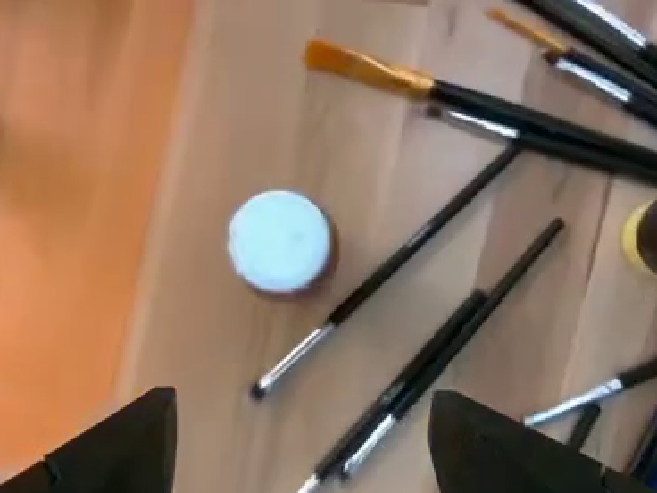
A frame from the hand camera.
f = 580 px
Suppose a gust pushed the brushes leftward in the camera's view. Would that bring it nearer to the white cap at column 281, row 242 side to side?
yes
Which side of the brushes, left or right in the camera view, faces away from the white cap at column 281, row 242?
right
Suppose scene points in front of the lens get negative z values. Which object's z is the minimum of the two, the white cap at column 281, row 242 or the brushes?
the brushes
